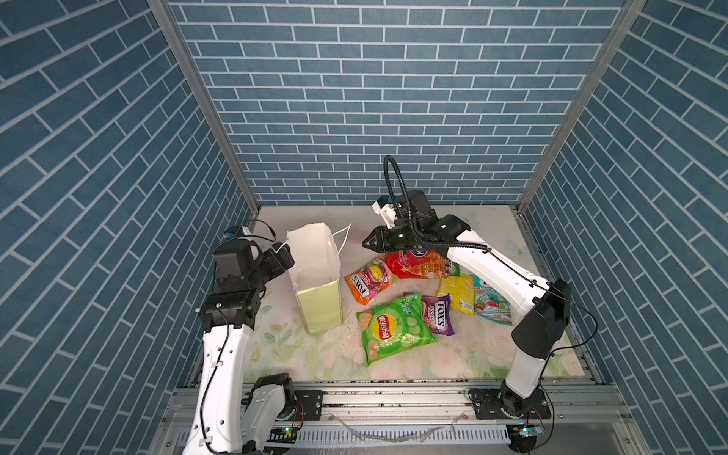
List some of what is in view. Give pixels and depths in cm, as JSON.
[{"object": "purple Fox's candy packet", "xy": [436, 309], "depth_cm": 88.4}, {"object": "aluminium mounting rail", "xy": [375, 407], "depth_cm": 76.6}]
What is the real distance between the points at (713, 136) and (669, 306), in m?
0.369
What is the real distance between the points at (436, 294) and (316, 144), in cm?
69.3
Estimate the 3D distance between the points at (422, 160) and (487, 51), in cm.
39.7
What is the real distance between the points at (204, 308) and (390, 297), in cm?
60.2
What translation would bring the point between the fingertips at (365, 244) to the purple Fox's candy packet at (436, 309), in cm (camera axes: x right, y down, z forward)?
21.8, 21.0, 10.7
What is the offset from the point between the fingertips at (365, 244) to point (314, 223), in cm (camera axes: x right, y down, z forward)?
-15.2, -5.9, 4.9
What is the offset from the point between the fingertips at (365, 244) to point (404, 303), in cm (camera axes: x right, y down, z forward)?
11.6, 18.7, 8.7
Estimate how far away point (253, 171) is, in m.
1.116
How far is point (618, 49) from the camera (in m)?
0.773
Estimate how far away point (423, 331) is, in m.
0.813
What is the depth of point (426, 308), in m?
0.894
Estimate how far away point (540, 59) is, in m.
0.815
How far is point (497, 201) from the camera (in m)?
1.263
